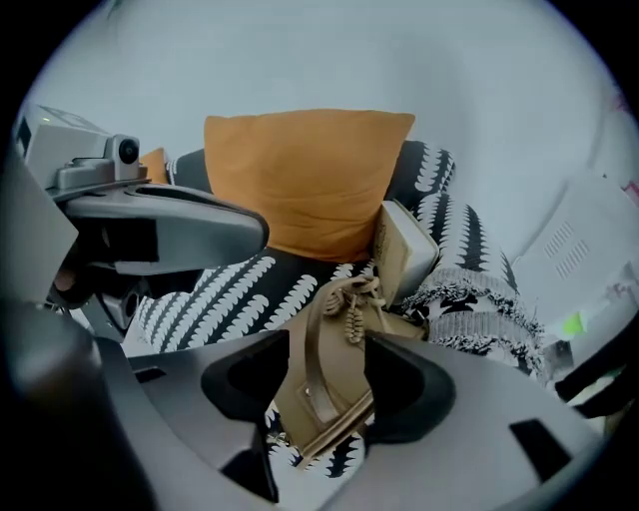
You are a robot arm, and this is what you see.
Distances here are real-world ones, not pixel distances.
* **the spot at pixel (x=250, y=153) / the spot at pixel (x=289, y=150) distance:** 11 centimeters
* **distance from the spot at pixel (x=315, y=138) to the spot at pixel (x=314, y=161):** 5 centimeters
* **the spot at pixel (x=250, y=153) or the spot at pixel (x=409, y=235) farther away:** The spot at pixel (x=250, y=153)
